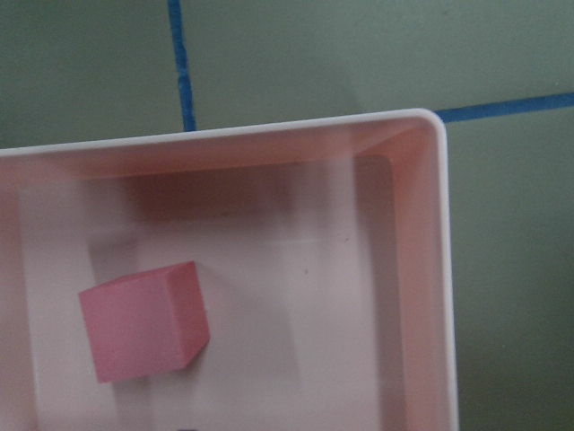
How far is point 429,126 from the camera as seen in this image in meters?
0.214

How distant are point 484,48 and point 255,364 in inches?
11.70

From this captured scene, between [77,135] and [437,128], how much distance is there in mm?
278

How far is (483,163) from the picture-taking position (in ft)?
1.015

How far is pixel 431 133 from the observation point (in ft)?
0.705

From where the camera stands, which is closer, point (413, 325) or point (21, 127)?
point (413, 325)

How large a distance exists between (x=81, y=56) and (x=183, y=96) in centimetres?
9.2

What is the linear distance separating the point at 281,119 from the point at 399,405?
238 millimetres

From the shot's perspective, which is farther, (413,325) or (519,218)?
(519,218)

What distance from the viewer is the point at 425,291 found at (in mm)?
248

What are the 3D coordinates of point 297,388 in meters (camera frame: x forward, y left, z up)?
(0.326, -0.007, -0.137)

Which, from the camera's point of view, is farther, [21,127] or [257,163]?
[21,127]

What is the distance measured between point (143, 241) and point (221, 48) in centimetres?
16.5

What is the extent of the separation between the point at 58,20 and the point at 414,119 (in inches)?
11.84

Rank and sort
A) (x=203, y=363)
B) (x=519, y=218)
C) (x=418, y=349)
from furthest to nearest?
1. (x=203, y=363)
2. (x=519, y=218)
3. (x=418, y=349)

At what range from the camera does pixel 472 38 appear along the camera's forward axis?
0.307 meters

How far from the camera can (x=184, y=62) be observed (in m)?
0.328

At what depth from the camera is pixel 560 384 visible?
30.9 cm

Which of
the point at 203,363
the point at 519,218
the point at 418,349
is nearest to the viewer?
the point at 418,349

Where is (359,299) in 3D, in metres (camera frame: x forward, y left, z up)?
(0.319, -0.055, -0.066)

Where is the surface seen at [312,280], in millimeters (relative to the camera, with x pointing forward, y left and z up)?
(322, -19, -52)

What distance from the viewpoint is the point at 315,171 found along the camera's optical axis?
1.046 feet

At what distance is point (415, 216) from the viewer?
0.261 metres
